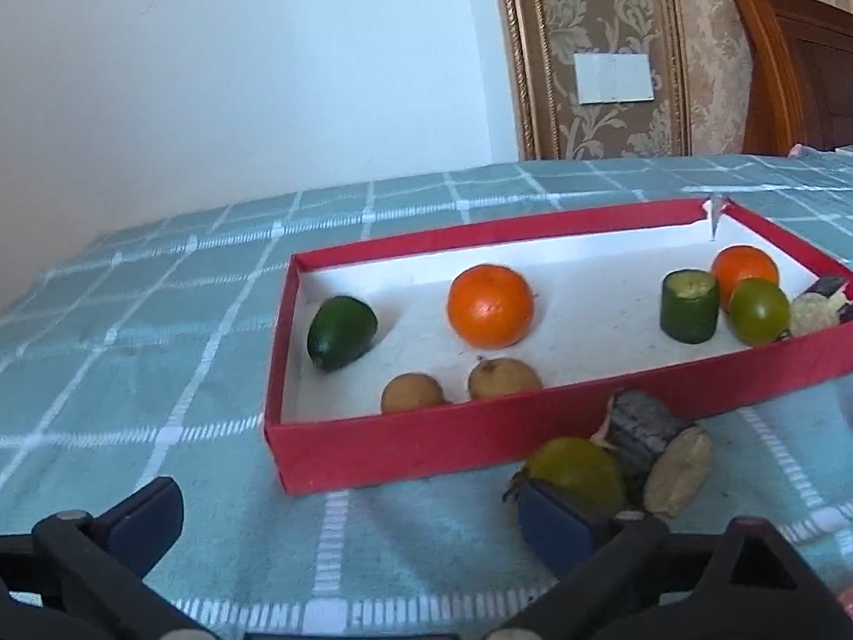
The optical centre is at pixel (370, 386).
### The camera defines the axes x right, y down, z forward. What's the position of the green avocado relative to it in cm?
(-0.5, -0.8, 26.8)

